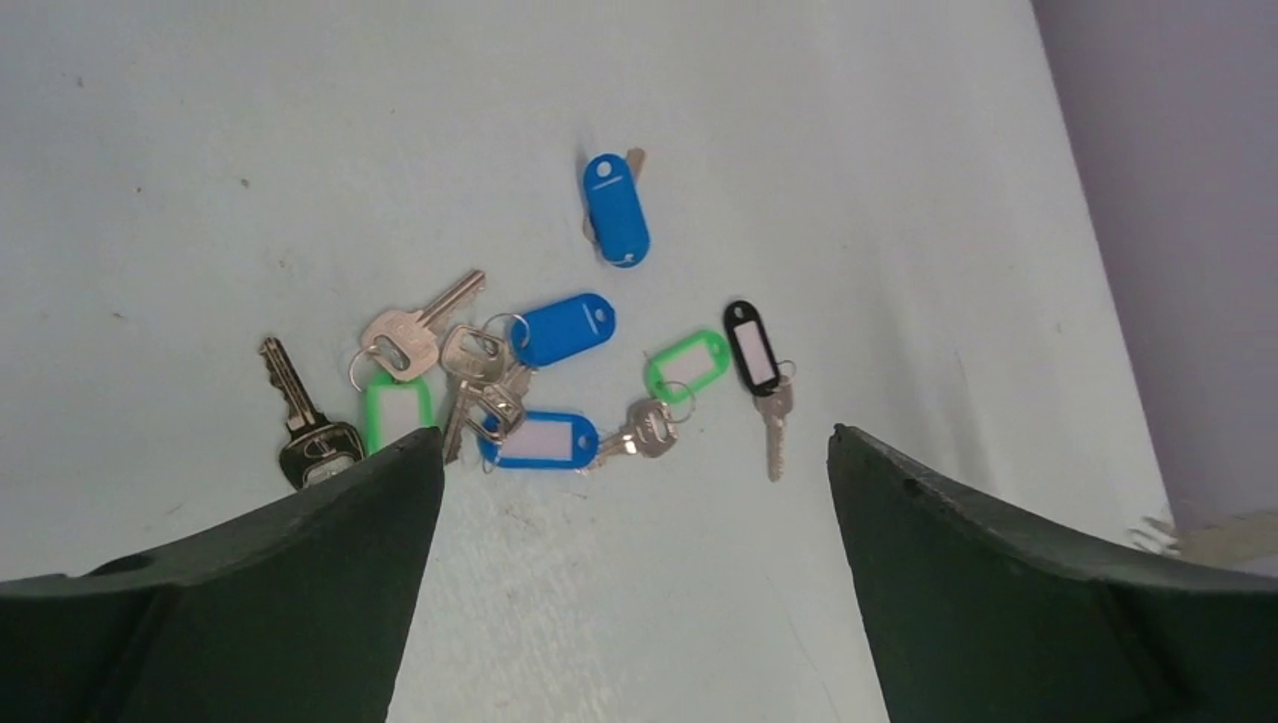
Q: In a per-half count of items, which half's total, right or left, does the silver key at 406,332 add to?
A: Left
Q: If a sideways scanning beam hits the green tag at 694,362 after the silver key at 406,332, is it travelling toward the right or left?
A: Right
